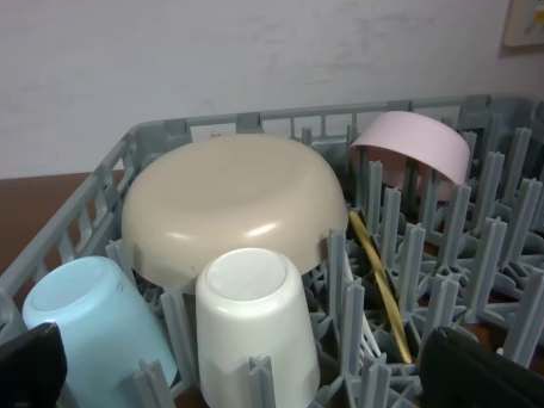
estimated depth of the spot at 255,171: 31.6 cm
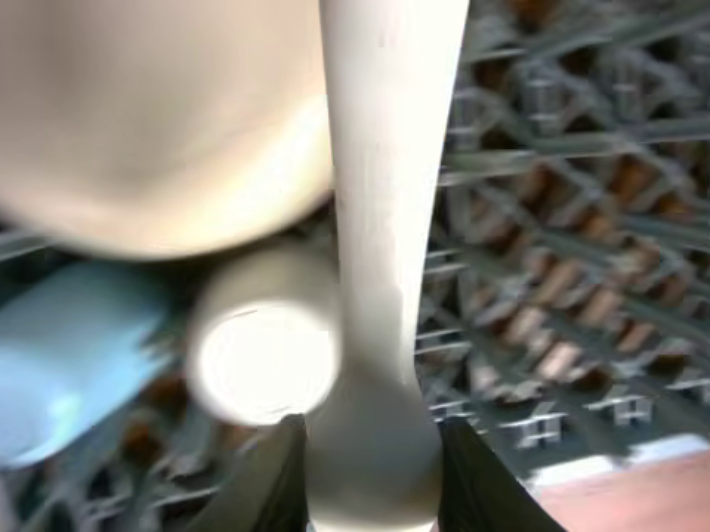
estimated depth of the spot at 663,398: 30.0 cm
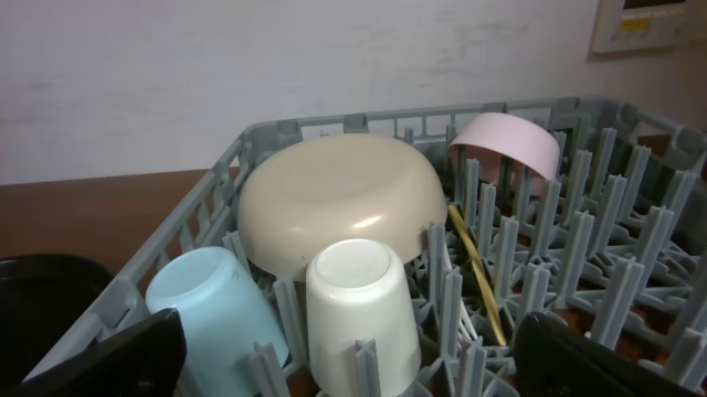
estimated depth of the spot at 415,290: 31.5 cm
